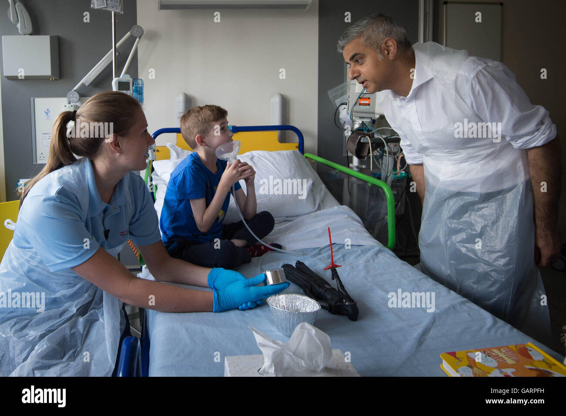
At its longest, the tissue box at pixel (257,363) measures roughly 0.24 meters.
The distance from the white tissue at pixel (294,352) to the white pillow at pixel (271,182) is 1.34 meters.
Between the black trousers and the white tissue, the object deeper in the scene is the black trousers.
